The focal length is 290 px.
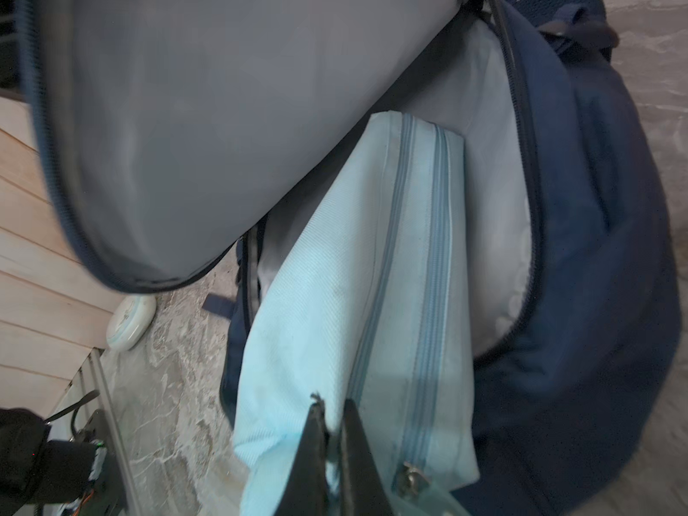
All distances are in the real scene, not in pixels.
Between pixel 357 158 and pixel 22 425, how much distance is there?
18.69 inches

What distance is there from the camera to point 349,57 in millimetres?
130

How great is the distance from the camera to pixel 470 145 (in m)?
0.157

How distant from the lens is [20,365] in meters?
0.535

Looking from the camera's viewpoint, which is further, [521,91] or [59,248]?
[59,248]

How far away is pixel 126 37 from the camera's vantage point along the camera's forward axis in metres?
0.075

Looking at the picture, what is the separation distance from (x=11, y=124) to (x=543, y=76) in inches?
30.42

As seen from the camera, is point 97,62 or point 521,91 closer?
point 97,62

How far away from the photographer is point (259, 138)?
0.392 feet

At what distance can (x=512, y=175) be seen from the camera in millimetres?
136

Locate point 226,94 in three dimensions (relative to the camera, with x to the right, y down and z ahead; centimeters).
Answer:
(-4.3, -5.6, 10.1)

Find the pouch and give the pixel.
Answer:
(360, 290)

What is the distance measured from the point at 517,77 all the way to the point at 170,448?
443 millimetres

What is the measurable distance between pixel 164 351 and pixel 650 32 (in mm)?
642

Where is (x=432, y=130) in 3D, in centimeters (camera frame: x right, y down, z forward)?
(4.5, -6.2, 15.0)

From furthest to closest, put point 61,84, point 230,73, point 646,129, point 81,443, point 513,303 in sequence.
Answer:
1. point 81,443
2. point 646,129
3. point 513,303
4. point 230,73
5. point 61,84

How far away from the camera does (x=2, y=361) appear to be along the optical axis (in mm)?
516

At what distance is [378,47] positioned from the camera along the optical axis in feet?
0.441
